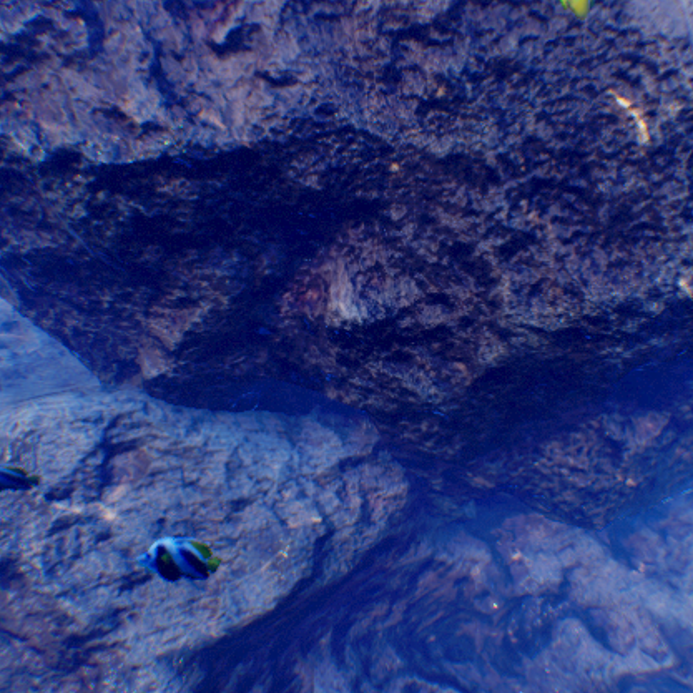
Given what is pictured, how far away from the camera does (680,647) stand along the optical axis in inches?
255

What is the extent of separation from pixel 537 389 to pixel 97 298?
4.04 meters

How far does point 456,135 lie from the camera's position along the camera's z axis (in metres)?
3.81

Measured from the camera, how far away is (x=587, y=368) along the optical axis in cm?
449

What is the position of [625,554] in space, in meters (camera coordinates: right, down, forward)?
(3.84, 2.83, 7.22)

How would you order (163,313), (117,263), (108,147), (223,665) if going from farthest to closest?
1. (223,665)
2. (163,313)
3. (117,263)
4. (108,147)

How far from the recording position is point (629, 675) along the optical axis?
6408 millimetres

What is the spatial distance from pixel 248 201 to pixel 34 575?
369 cm

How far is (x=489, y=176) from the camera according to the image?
3.88 m

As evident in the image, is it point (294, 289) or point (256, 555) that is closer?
point (294, 289)

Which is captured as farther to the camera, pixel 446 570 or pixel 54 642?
pixel 446 570

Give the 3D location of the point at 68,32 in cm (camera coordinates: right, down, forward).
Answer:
(-193, -221, 374)

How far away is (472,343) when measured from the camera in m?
4.35

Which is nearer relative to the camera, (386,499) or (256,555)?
(256,555)

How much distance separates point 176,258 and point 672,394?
5.14 m

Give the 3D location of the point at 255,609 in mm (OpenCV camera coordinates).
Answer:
(-815, 2376, 5029)

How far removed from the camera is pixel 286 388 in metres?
6.09

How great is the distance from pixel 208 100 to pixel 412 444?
11.8 ft

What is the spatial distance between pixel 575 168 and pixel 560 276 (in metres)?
0.80

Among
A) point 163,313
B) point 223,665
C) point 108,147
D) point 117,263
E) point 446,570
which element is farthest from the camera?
point 446,570

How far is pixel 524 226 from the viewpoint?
3927mm

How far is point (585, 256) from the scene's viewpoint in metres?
3.90

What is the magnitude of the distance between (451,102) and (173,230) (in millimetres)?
2294
